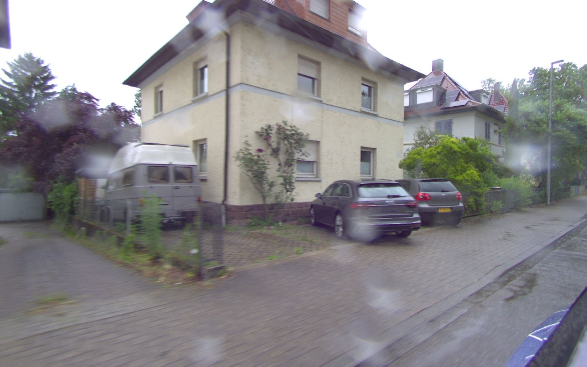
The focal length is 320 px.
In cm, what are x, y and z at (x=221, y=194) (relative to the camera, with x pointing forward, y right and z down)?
(1033, -237, 34)

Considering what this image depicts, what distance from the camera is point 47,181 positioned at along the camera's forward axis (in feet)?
57.1

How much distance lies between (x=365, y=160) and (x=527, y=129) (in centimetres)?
1394

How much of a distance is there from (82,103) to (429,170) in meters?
21.5

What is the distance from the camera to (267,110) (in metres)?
10.1

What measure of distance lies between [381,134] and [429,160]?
10.1 ft

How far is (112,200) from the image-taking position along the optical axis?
29.4 feet

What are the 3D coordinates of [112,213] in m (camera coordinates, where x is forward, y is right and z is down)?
(8.96, -5.21, 0.84)

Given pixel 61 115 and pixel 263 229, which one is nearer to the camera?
pixel 263 229

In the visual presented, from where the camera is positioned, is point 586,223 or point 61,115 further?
point 61,115

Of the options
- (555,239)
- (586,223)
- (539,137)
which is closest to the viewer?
(555,239)

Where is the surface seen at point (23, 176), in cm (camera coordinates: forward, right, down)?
(1792, -1568, -37)

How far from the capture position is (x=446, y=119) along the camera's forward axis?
24.1 metres

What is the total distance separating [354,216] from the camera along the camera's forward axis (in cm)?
690

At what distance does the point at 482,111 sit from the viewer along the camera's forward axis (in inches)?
907

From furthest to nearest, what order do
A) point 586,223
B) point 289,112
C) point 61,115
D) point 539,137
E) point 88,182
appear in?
point 539,137
point 61,115
point 88,182
point 586,223
point 289,112

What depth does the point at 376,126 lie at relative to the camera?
1412 cm

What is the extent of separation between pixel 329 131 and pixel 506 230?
6377 millimetres

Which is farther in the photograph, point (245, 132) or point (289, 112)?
point (289, 112)

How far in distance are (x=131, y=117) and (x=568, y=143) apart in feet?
102

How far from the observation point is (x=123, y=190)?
32.1 ft

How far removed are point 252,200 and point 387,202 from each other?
4.38 m

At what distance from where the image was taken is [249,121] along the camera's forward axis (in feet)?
31.7
